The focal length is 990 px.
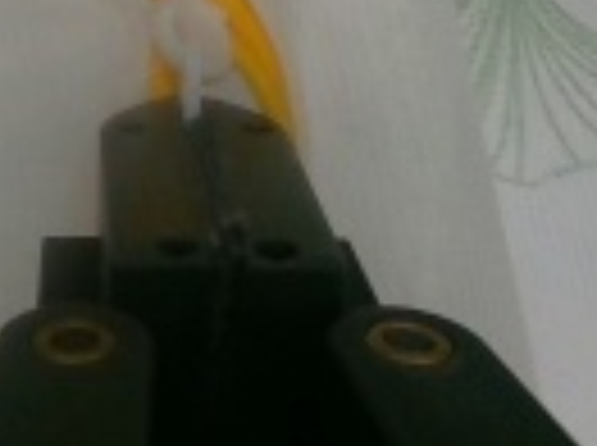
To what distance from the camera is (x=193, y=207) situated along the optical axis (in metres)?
0.089

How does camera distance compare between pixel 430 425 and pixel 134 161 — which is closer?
pixel 430 425

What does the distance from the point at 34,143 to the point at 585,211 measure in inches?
3.68

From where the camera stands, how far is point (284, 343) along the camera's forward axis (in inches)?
3.25

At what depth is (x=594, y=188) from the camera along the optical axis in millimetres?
175

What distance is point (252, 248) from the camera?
0.084 meters

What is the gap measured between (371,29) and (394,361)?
6.6 centimetres

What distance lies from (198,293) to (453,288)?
0.205 feet

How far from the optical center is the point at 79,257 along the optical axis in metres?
0.089

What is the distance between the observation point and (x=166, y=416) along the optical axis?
82mm

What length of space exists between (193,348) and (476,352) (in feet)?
0.070

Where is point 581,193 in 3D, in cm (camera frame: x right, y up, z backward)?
(4.4, 0.5, -17.4)

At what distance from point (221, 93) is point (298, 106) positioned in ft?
0.035

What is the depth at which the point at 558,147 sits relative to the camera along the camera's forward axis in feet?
0.564

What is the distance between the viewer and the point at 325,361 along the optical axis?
0.253 feet

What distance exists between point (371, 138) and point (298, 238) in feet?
0.155

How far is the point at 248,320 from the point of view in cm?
8.2

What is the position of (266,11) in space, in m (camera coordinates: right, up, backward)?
(-0.004, 0.027, -0.129)

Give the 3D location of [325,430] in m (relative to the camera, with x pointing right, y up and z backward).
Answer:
(0.002, -0.015, -0.078)
